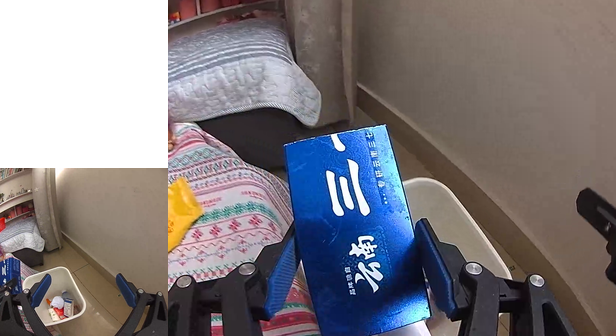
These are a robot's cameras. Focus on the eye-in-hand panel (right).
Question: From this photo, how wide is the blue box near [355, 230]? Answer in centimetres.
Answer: Around 5.6 centimetres

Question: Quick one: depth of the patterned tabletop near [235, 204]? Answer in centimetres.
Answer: Around 26.6 centimetres

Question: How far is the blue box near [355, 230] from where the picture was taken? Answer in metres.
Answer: Around 0.102 metres

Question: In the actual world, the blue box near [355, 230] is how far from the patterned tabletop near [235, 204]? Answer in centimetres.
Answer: Around 23.2 centimetres

